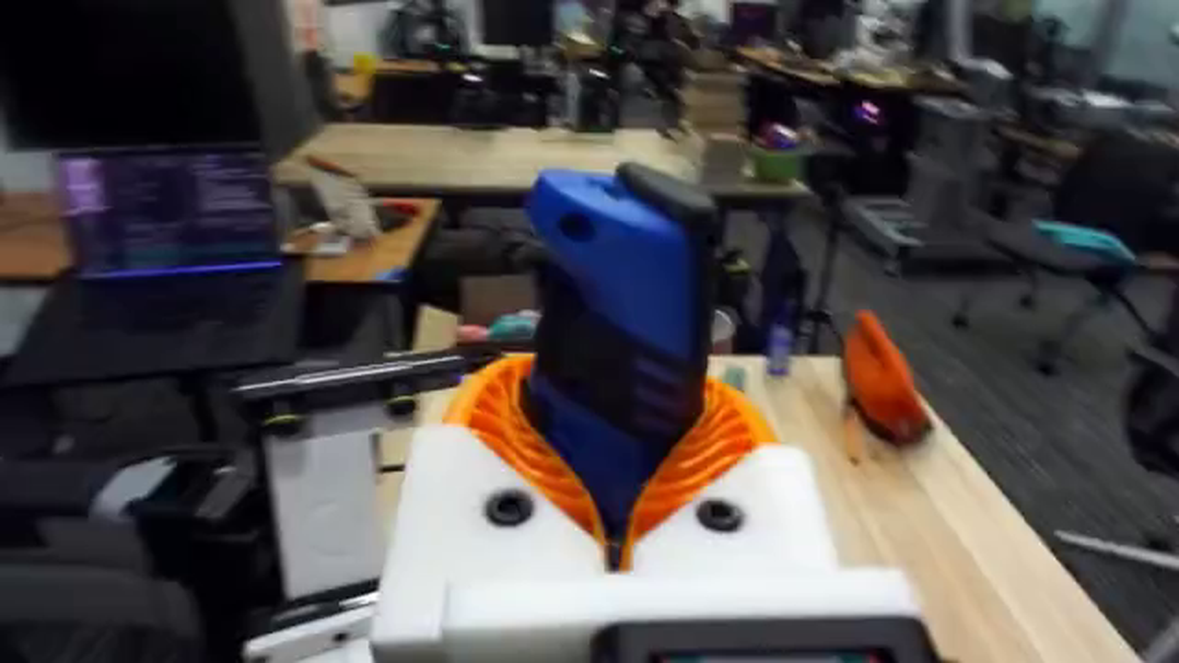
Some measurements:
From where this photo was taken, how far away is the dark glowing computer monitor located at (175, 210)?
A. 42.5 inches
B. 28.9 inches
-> A
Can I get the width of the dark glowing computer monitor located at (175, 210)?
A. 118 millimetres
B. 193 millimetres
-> B
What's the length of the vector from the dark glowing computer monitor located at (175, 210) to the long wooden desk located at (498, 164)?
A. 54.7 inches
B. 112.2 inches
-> A
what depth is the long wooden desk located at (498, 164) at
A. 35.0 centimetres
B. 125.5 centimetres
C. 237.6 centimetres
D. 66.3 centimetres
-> C
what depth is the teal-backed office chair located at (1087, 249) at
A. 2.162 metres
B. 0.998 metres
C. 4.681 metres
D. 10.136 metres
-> A
